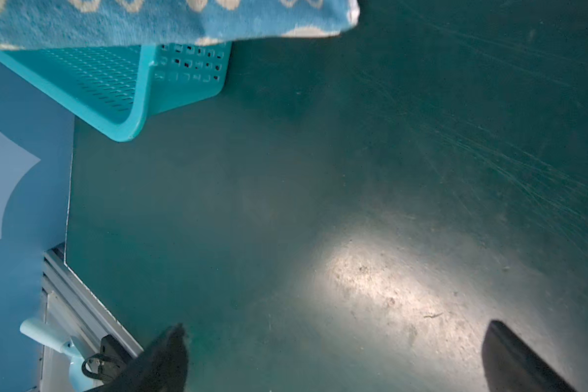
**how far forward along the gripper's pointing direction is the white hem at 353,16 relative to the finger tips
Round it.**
That'd be 21 cm.

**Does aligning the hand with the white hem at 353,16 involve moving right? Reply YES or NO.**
YES

